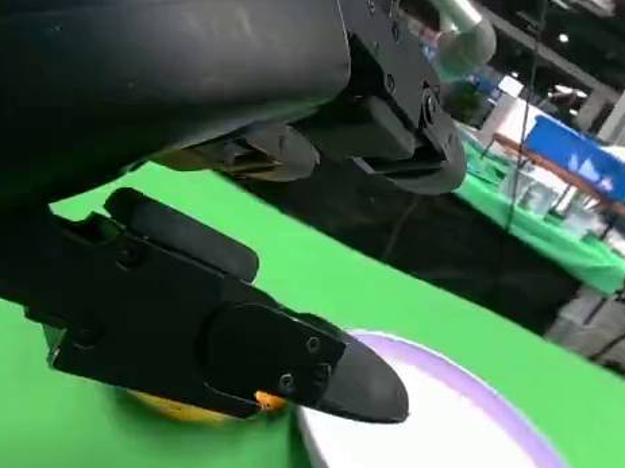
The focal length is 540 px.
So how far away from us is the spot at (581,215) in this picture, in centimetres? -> 100.6 centimetres
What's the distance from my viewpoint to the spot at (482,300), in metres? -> 0.987 metres
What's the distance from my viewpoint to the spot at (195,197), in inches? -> 19.6 inches
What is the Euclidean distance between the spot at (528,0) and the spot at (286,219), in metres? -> 5.823 metres
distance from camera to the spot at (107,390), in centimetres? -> 24.6 centimetres
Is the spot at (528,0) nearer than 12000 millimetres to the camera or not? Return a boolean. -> True
